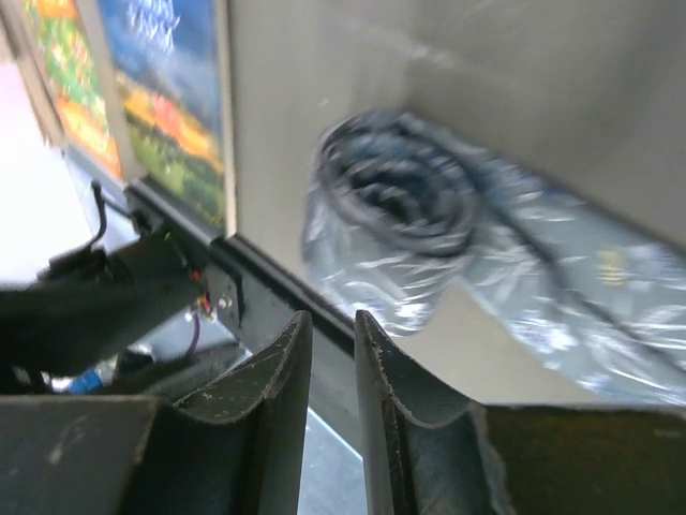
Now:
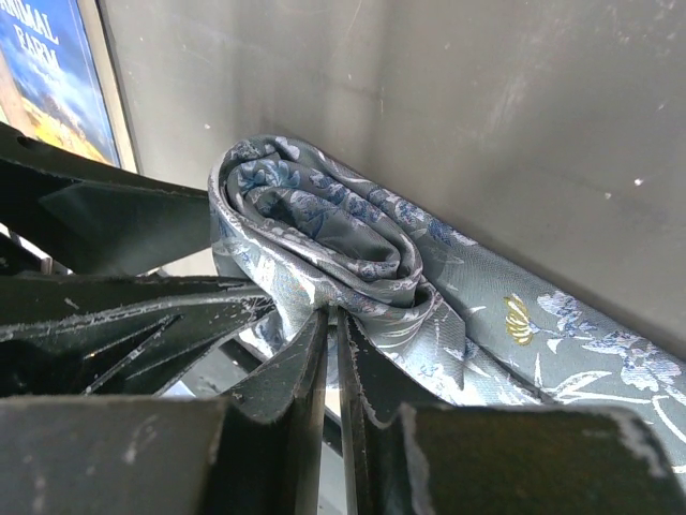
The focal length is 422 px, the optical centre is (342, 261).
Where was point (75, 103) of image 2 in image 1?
[183, 77]
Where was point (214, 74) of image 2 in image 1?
[345, 56]
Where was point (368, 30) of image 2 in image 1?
[513, 27]
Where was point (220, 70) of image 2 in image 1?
[352, 52]
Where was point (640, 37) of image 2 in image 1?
out of view
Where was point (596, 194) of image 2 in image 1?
out of view
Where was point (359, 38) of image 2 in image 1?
[503, 32]
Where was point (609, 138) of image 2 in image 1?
out of view
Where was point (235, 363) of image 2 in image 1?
hidden
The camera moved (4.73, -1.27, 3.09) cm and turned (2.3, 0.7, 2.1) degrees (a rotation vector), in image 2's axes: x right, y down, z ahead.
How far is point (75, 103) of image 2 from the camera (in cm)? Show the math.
In image 1: (183, 77)
Lens distortion: small
Without the rotation = (183, 77) rotated by (-2.3, -0.7, -2.1) degrees = (173, 102)
Shift in x = 173 − 75 = 98 px
Pixels from centre = 173 − 342 = -169 px
Depth = (focal length × move right − pixels from centre × move ahead) / shift = (422 × 4.73 − (-169) × 3.09) / 98 = (1996.06 − (-522.21)) / 98 = 2518.27 / 98 = 25.7 cm
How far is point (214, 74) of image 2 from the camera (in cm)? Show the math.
In image 1: (345, 56)
Lens distortion: small
Without the rotation = (345, 56) rotated by (-2.3, -0.7, -2.1) degrees = (333, 77)
Shift in x = 333 − 214 = 119 px
Pixels from centre = 333 − 342 = -9 px
Depth = (focal length × move right − pixels from centre × move ahead) / shift = (422 × 4.73 − (-9) × 3.09) / 119 = (1996.06 − (-27.81)) / 119 = 2023.87 / 119 = 17.0 cm
